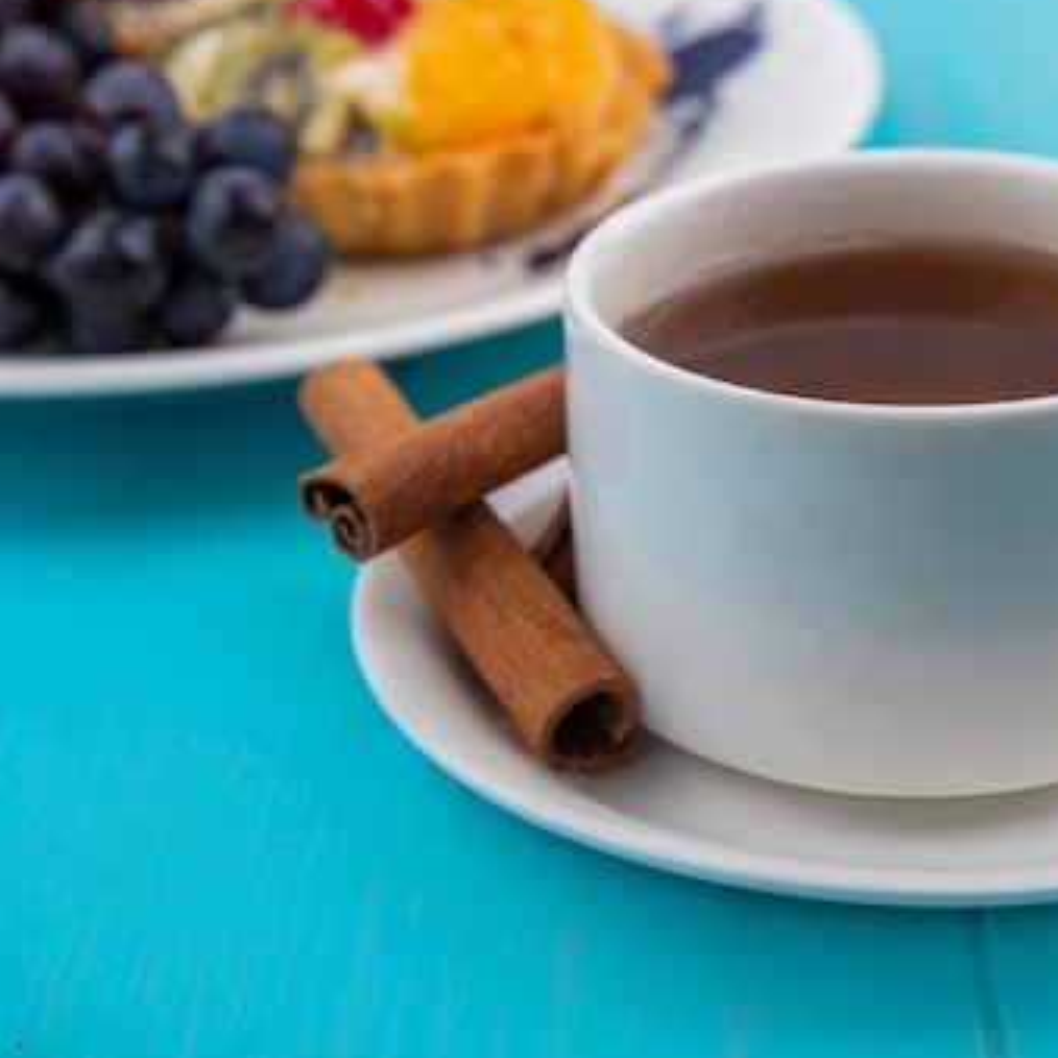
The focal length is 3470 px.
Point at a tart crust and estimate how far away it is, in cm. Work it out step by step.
Pixel: (483, 173)
Edges: (323, 233), (668, 79)
Apparent span = √((668 - 323)² + (233 - 79)²) = 378 px
Real span ≈ 6.5 cm
Distance from the camera = focal length × real span / apparent span = 3470 × 6.5 / 378 = 59.7 cm
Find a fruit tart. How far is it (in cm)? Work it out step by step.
Pixel: (430, 86)
Edges: (161, 54), (649, 117)
Apparent span = √((649 - 161)² + (117 - 54)²) = 492 px
Real span ≈ 8.6 cm
Distance from the camera = focal length × real span / apparent span = 3470 × 8.6 / 492 = 60.7 cm
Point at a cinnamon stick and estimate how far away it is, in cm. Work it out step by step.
Pixel: (489, 593)
Edges: (320, 367), (618, 762)
Apparent span = √((618 - 320)² + (762 - 367)²) = 495 px
Real span ≈ 6.4 cm
Distance from the camera = focal length × real span / apparent span = 3470 × 6.4 / 495 = 44.9 cm
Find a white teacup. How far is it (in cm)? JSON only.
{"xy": [950, 502], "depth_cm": 41.3}
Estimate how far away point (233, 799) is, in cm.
46.5
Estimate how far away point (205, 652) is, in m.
0.498
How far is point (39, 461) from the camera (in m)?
0.549
